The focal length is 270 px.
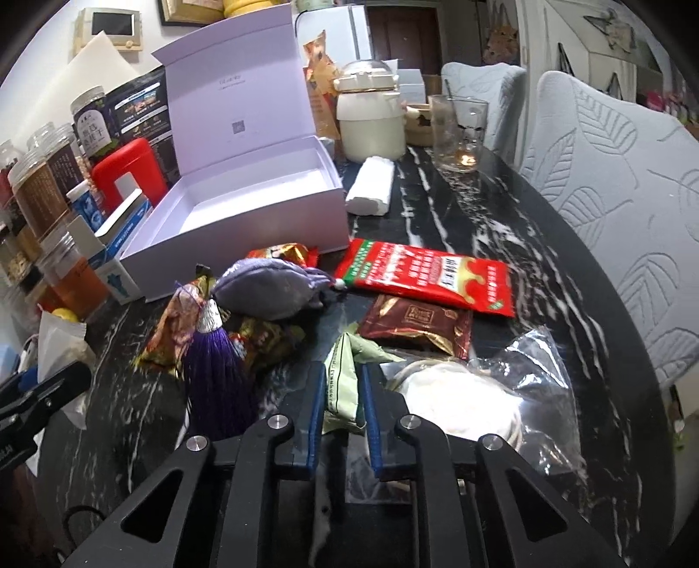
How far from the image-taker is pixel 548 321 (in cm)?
15.5

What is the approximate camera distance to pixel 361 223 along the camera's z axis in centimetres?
26.4

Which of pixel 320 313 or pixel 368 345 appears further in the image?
pixel 320 313

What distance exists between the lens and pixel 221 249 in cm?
21.1

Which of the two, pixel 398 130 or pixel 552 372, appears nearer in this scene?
pixel 552 372

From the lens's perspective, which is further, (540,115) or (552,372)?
(540,115)

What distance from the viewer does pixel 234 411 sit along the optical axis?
121 mm

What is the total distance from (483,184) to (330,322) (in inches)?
11.27

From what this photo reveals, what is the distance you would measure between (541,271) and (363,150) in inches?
11.26

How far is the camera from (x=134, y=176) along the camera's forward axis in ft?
0.803

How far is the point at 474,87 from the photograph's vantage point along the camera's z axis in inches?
19.88

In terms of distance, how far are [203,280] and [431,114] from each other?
358 millimetres

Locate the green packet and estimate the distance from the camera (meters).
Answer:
(344,385), 0.110 meters

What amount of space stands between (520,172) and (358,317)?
1.358 feet

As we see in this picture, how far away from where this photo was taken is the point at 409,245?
0.755 ft

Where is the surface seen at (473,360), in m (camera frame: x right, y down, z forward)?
(0.079, 0.038, 0.149)

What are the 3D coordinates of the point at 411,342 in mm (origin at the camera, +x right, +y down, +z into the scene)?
(41, 27, 158)

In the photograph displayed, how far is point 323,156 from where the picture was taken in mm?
307
